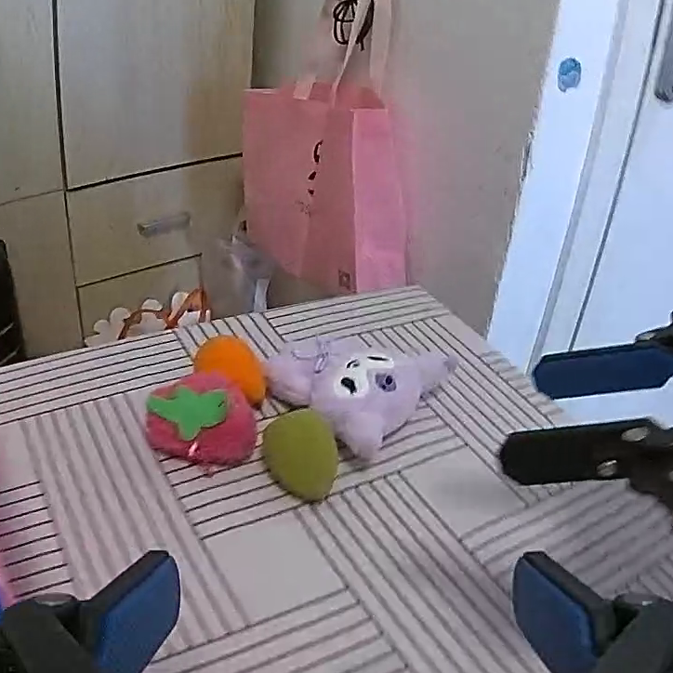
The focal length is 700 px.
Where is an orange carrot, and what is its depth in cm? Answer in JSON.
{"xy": [230, 364], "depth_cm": 43.1}
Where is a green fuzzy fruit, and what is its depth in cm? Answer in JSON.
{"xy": [300, 457], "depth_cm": 37.8}
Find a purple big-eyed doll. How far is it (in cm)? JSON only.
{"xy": [362, 389], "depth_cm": 42.1}
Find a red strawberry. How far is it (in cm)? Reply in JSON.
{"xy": [201, 418], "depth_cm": 38.5}
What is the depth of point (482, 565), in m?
0.365
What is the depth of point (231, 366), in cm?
43.1
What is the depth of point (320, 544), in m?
0.367
